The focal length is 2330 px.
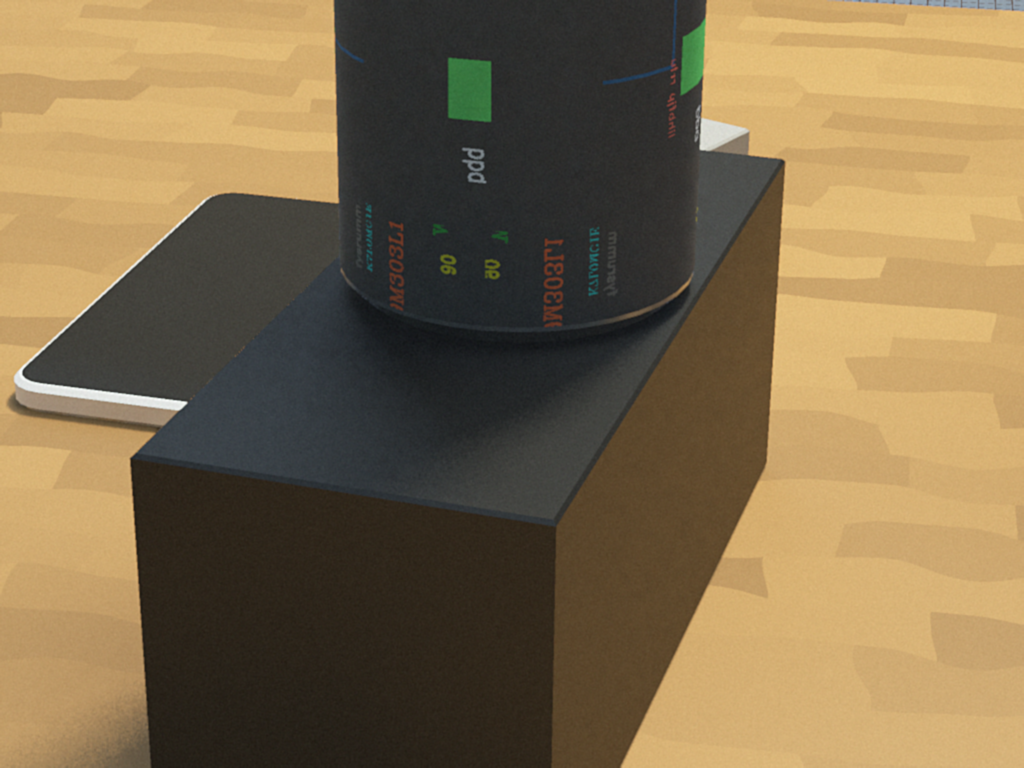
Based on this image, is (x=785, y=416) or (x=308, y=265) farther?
(x=308, y=265)

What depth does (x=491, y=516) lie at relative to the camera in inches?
15.56

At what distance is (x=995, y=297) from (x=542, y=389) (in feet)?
0.953

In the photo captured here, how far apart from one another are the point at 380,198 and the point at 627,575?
0.088 metres

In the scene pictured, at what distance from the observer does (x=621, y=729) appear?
1.528 ft

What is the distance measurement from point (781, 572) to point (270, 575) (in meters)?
0.167

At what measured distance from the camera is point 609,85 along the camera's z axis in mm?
436

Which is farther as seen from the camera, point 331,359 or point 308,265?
point 308,265

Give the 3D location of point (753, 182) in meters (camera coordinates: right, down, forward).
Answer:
(0.056, -0.047, 0.542)

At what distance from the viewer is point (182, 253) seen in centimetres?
69.7

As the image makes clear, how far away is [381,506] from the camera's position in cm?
40.1

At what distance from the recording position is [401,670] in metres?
0.414

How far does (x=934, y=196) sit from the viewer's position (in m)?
0.770

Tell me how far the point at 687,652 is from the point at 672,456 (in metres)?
0.056

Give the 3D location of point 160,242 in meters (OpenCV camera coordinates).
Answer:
(-0.106, -0.043, 0.705)

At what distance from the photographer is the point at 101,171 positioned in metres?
0.784

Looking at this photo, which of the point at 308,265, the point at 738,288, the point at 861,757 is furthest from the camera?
the point at 308,265

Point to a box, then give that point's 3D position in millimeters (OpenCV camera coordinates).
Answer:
[453, 521], at (-10, 24, 398)
